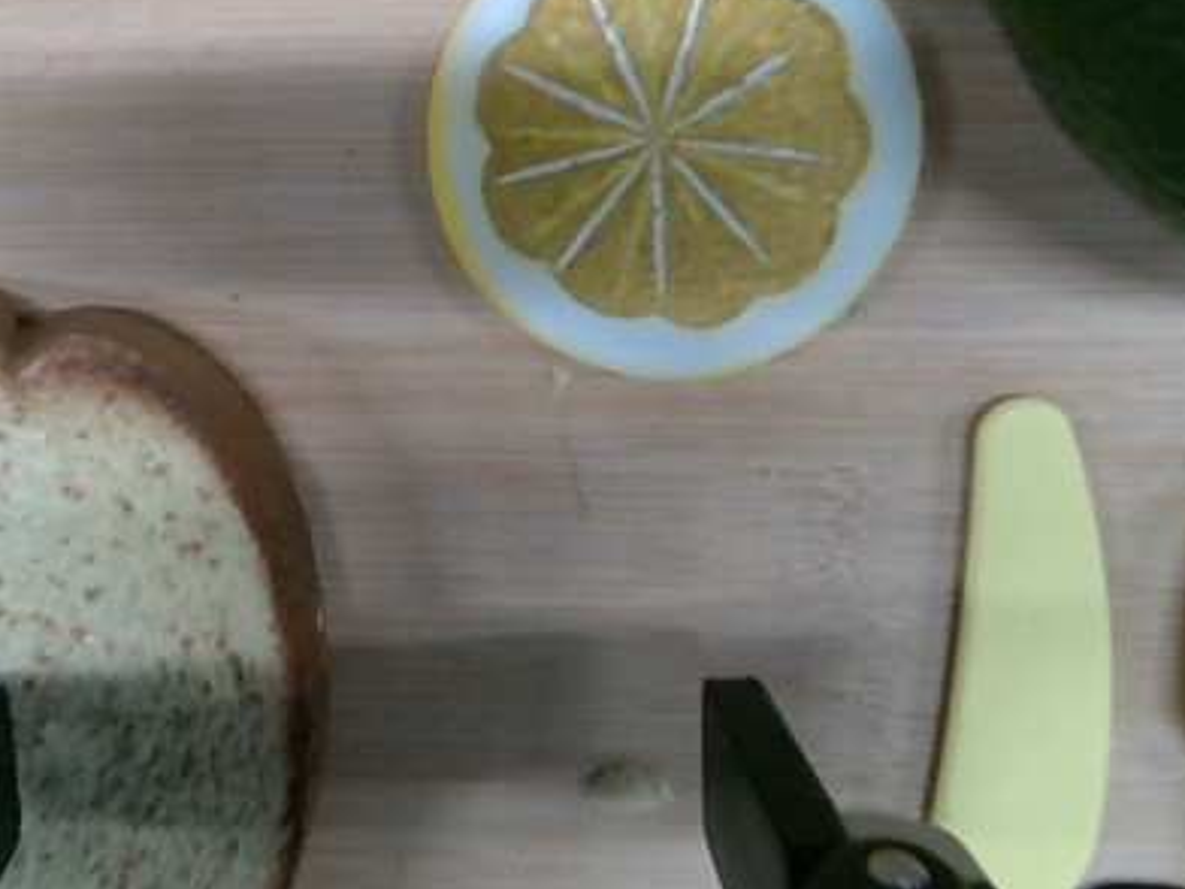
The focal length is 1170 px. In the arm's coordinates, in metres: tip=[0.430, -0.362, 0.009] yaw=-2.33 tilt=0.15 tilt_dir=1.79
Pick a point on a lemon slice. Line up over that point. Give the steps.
Lemon slice: pixel (678, 125)
Where the gripper would land: (362, 695)
Offset right in the image ≈ 0.040 m
Offset up in the image ≈ 0.080 m
Image right, in the arm's axes = (cos(yaw), sin(yaw)) = (cos(-2.33), sin(-2.33)) = (-0.688, -0.725)
Image up, in the arm's axes = (-sin(yaw), cos(yaw)) = (0.725, -0.688)
Move = offset right · image right + offset up · image up = 0.040 · (-0.688, -0.725) + 0.080 · (0.725, -0.688) = (0.030, -0.084) m
Target = tip + move = (0.430, -0.362) + (0.030, -0.084) = (0.460, -0.446) m
Length of the move = √(0.030² + (-0.084)²) = 0.089 m
Lined up before the move (within 0.02 m)? 0.089 ≥ 0.02, so no
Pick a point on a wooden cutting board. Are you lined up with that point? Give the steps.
Wooden cutting board: pixel (134, 101)
Where the gripper would land: (362, 695)
Offset right in the image ≈ -0.028 m
Offset up in the image ≈ 0.083 m
Image right, in the arm's axes = (cos(yaw), sin(yaw)) = (cos(-2.33), sin(-2.33)) = (-0.688, -0.725)
Image up, in the arm's axes = (-sin(yaw), cos(yaw)) = (0.725, -0.688)
Move = offset right · image right + offset up · image up = -0.028 · (-0.688, -0.725) + 0.083 · (0.725, -0.688) = (0.079, -0.037) m
Target = tip + move = (0.430, -0.362) + (0.079, -0.037) = (0.509, -0.399) m
Length of the move = √(0.079² + (-0.037)²) = 0.087 m
Lined up (within 0.02 m)? 0.087 ≥ 0.02, so no
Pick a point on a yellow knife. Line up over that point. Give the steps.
Yellow knife: pixel (1026, 724)
Where the gripper would land: (362, 695)
Offset right in the image ≈ 0.089 m
Offset up in the image ≈ 0.000 m
Image right, in the arm's axes = (cos(yaw), sin(yaw)) = (cos(-2.33), sin(-2.33)) = (-0.688, -0.725)
Image up, in the arm's axes = (-sin(yaw), cos(yaw)) = (0.725, -0.688)
Move = offset right · image right + offset up · image up = 0.089 · (-0.688, -0.725) + 0.000 · (0.725, -0.688) = (-0.061, -0.065) m
Target = tip + move = (0.430, -0.362) + (-0.061, -0.065) = (0.369, -0.427) m
Length of the move = √((-0.061)² + (-0.065)²) = 0.089 m
Lined up before the move (within 0.02 m)? 0.089 ≥ 0.02, so no
